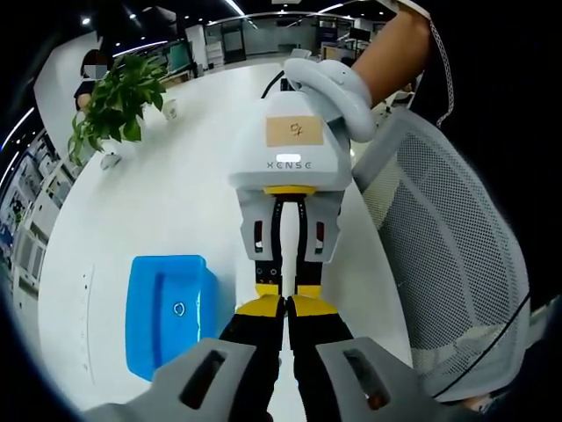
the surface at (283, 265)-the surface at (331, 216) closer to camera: the surface at (331, 216)
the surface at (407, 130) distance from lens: 22.5 centimeters
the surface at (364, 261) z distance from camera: 23.3 centimeters
